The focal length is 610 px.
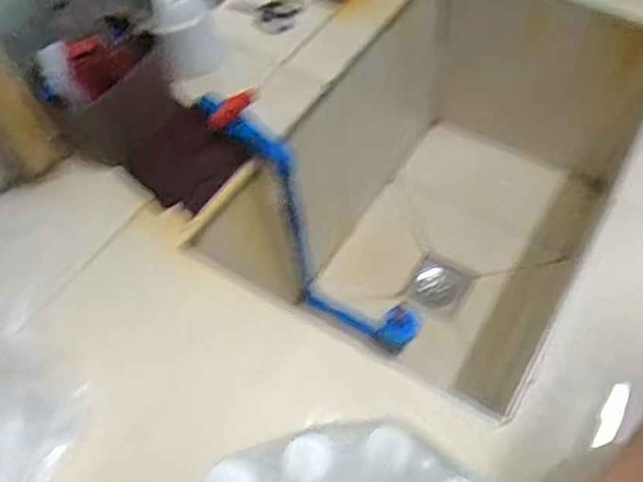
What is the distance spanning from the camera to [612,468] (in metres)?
0.30

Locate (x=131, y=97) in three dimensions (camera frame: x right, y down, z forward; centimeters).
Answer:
(-24.0, -18.2, 78.8)

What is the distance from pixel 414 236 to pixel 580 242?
33.0 cm

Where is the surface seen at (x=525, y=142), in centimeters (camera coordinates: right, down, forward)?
(47.9, -23.2, 140.3)

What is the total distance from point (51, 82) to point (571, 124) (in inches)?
42.51

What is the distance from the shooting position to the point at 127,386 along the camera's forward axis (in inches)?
24.78

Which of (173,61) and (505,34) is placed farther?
(505,34)

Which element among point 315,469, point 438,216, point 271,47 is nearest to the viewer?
point 315,469

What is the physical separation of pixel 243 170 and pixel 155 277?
0.676 ft

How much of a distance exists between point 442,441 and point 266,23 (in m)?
0.69

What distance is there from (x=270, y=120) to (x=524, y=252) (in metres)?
0.57

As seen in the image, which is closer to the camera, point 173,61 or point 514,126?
point 173,61

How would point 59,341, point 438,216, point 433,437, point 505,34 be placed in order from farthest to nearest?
1. point 438,216
2. point 505,34
3. point 59,341
4. point 433,437

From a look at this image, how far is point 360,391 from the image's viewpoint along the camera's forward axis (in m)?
0.61

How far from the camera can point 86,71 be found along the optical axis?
0.73 metres

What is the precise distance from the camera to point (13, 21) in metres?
0.67

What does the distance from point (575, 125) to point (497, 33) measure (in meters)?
0.35

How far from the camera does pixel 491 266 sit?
1.28 metres

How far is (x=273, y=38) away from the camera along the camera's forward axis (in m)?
0.95

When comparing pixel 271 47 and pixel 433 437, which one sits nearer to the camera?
pixel 433 437

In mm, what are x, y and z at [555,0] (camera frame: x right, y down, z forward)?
(385, -397, 980)

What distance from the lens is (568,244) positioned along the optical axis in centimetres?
116.9

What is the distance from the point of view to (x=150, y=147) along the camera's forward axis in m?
0.82
